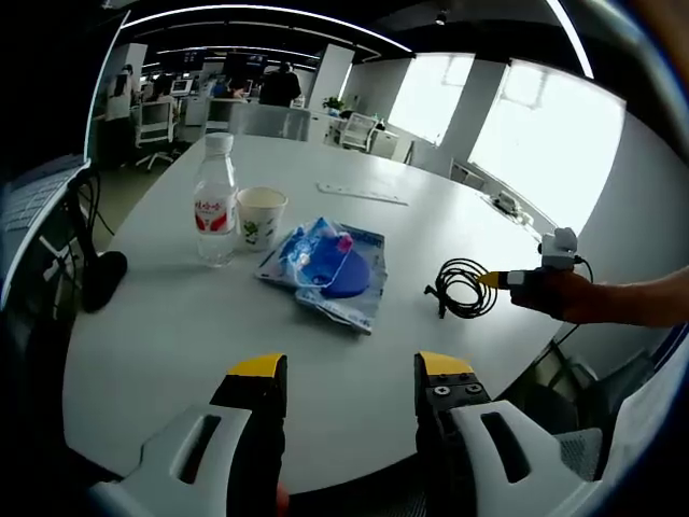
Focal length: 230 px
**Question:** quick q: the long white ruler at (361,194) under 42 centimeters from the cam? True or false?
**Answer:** false

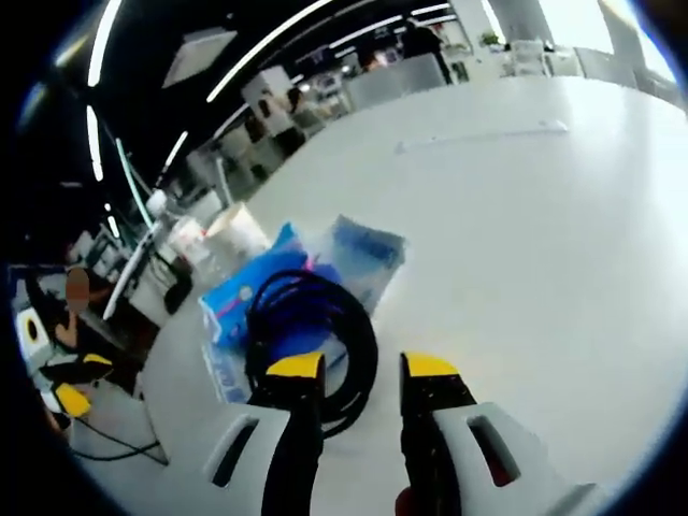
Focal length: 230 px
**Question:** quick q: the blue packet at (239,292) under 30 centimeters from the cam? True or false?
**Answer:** true

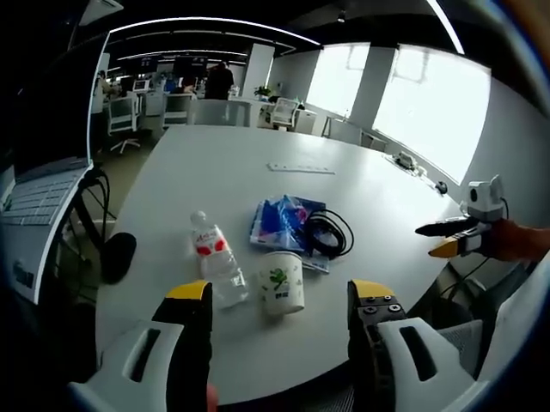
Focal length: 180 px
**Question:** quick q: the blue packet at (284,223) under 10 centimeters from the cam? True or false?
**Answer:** false

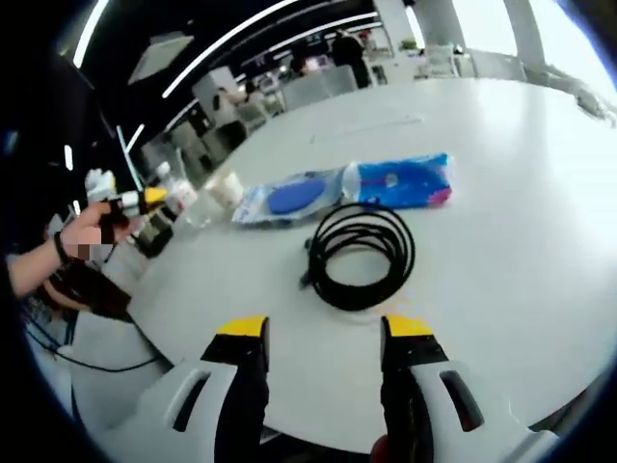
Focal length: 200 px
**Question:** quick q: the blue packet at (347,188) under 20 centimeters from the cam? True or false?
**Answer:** false

